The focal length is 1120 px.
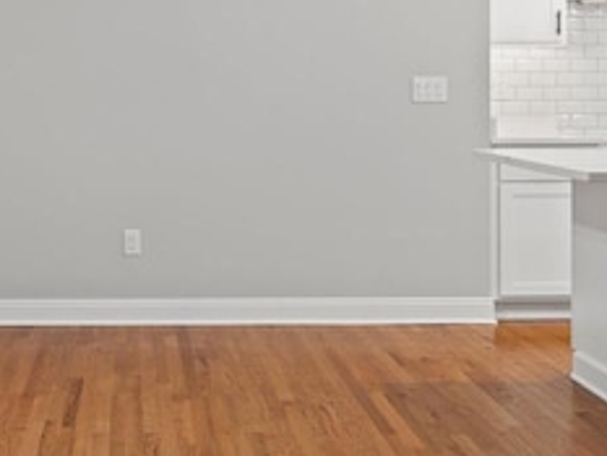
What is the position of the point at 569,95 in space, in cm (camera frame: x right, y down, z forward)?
(148, -76, 650)

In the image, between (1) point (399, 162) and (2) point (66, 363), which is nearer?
(2) point (66, 363)

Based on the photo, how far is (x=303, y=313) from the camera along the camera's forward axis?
581 centimetres

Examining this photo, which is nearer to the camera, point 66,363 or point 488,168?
point 66,363

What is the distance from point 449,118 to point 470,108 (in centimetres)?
12

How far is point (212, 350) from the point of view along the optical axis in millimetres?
5153

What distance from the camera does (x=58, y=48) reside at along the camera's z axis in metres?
5.52

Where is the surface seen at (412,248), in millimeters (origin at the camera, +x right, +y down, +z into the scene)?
(544, 98, 5871)

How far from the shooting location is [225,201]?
5.71 metres

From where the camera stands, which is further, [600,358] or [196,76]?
[196,76]

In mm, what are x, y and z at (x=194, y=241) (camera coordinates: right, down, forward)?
(-558, 65, 5708)

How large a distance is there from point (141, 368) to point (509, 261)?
2157 millimetres

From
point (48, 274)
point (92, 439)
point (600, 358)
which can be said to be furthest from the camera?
point (48, 274)

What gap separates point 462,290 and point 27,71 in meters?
2.48

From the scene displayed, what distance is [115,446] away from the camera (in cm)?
372

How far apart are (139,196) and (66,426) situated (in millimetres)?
1910

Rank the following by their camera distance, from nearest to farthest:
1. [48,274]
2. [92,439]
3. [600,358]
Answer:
1. [92,439]
2. [600,358]
3. [48,274]

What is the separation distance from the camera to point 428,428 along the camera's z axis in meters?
4.07

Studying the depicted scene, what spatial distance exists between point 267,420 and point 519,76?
3.10 metres

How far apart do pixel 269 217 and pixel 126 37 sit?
1.17m

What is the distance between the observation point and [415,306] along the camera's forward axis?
589 cm

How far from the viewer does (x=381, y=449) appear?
12.5ft

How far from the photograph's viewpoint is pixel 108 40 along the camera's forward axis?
18.2 ft
